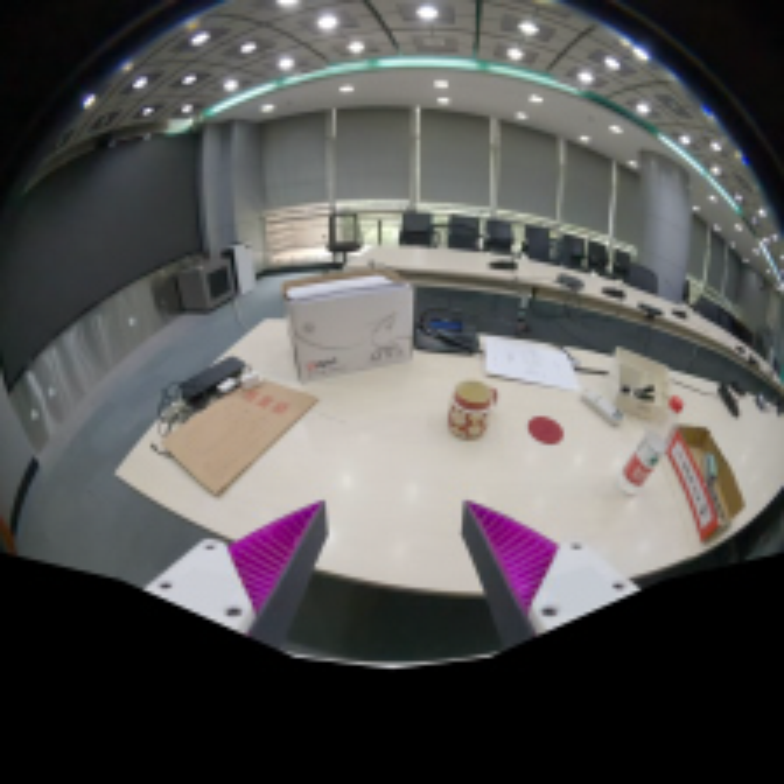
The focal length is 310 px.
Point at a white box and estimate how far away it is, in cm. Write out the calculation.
Position in the image: (348, 327)
Endpoints: (293, 334), (411, 317)
Size in the image = √((411 − 293)² + (334 − 317)²) = 119 px
Physical size ≈ 30.3 cm
Depth = focal length × physical size / size in the image = 310 × 30.3 / 119 = 78.9 cm
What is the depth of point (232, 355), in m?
0.91
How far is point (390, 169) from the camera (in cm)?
409.0
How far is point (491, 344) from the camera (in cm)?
93.5
